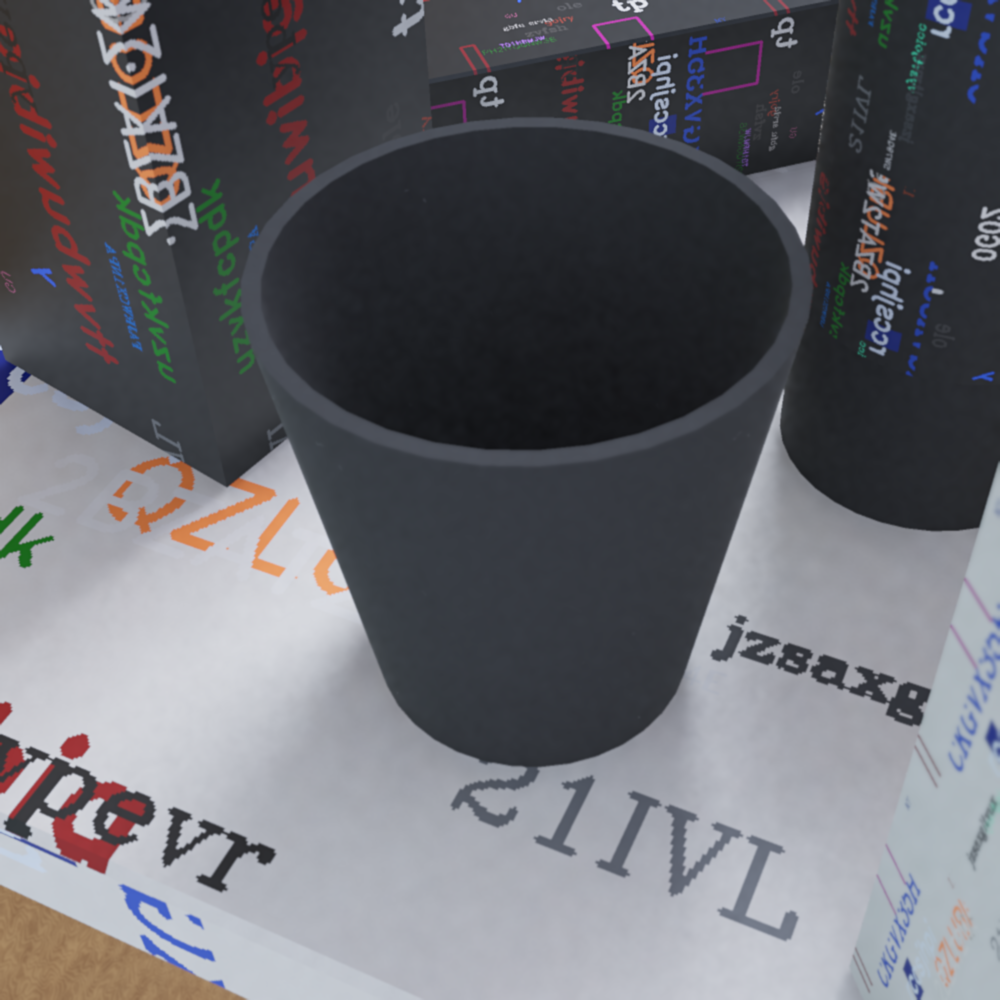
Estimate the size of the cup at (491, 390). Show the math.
Real size ~ 10.6 cm
Edges: (388, 688), (586, 121)
Size in pixels = sqrt((586 - 388)**2 + (688 - 121)**2) = 601 px
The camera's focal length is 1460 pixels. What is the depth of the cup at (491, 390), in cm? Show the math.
Depth = focal length * real size / size in pixels = 1460 * 10.6 / 601 = 25.8 cm
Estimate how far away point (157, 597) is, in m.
0.295
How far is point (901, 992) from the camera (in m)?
0.213
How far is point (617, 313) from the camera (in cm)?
26.6
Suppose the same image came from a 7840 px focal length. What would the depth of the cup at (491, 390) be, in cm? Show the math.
Depth = focal length * real size / size in pixels = 7840 * 10.6 / 601 = 138.3 cm
